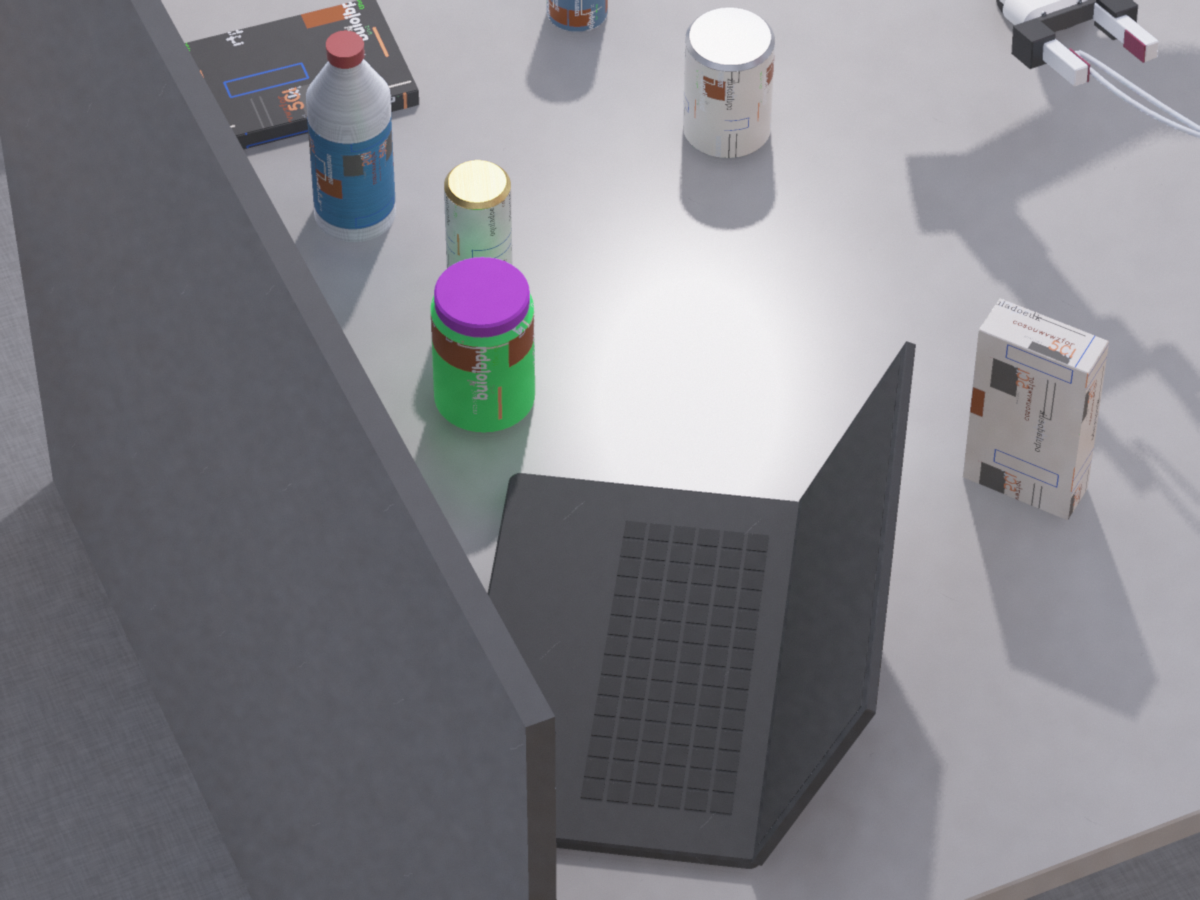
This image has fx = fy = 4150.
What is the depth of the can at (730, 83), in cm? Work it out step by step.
Real size ~ 7.2 cm
Edges: (684, 81), (772, 85)
Size in pixels = sqrt((772 - 684)**2 + (85 - 81)**2) = 88 px
Depth = focal length * real size / size in pixels = 4150 * 7.2 / 88 = 339.5 cm
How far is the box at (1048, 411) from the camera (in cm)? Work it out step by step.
Real size ~ 9.7 cm
Edges: (971, 400), (1097, 418)
Size in pixels = sqrt((1097 - 971)**2 + (418 - 400)**2) = 127 px
Depth = focal length * real size / size in pixels = 4150 * 9.7 / 127 = 317.0 cm
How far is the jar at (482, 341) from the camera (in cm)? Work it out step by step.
Real size ~ 14.1 cm
Edges: (479, 257), (487, 431)
Size in pixels = sqrt((487 - 479)**2 + (431 - 257)**2) = 174 px
Depth = focal length * real size / size in pixels = 4150 * 14.1 / 174 = 336.3 cm
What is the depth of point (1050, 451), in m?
3.170
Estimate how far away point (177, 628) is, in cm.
367.9
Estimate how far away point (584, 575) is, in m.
3.166
